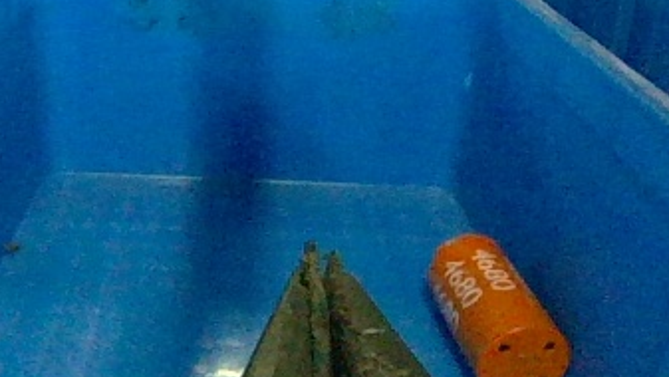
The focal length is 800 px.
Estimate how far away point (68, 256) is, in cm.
48.1
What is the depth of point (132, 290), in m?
0.456
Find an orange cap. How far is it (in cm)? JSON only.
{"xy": [497, 314], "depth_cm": 37.0}
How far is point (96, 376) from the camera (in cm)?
39.5
